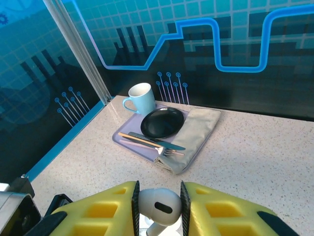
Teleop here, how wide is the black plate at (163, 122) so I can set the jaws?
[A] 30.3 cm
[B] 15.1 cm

B

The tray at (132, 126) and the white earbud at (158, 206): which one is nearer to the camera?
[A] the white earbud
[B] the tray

A

